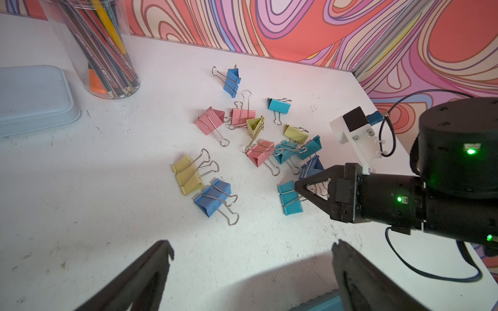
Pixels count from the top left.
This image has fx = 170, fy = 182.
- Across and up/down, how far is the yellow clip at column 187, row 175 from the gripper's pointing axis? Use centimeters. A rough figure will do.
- Go 10 centimeters left and 6 centimeters down.
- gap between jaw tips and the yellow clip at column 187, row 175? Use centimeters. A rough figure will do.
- That's about 20 centimeters.
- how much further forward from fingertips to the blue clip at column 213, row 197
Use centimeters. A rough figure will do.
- 14 centimeters or so.
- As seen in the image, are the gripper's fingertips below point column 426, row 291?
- No.
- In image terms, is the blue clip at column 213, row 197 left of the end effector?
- yes
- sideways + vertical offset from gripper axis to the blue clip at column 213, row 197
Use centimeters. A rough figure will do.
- It's 5 centimeters left and 8 centimeters down.
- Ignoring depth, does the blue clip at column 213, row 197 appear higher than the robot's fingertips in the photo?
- Yes.
